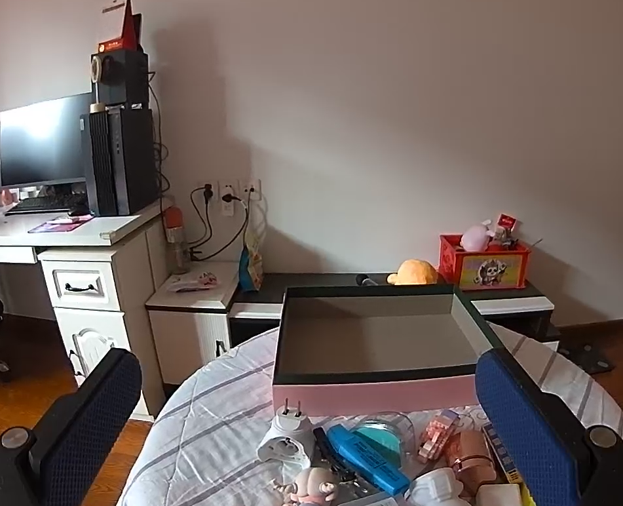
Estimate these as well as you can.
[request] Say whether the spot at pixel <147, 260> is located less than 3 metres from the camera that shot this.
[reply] Yes
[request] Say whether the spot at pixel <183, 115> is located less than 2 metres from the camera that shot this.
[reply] Yes
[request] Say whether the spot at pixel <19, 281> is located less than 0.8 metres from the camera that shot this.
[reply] No
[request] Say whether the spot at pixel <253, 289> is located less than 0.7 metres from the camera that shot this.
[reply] No
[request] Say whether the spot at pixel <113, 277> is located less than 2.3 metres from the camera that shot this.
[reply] Yes
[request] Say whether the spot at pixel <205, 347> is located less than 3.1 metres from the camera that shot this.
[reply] Yes
